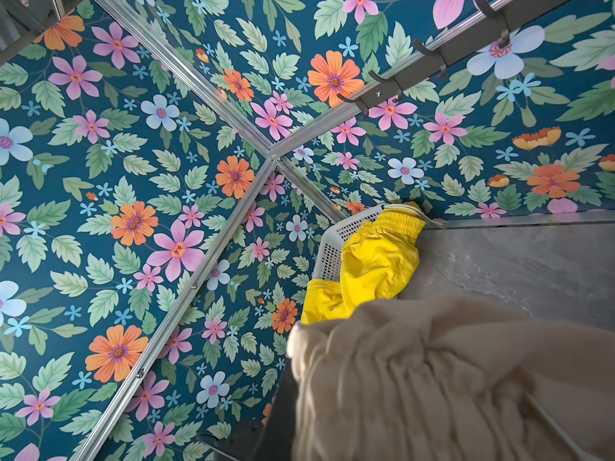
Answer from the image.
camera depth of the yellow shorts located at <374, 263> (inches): 23.6
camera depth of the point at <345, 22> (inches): 16.2
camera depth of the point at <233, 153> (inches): 30.6
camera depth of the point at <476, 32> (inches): 12.5
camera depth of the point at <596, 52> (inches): 12.4
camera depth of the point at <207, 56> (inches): 24.0
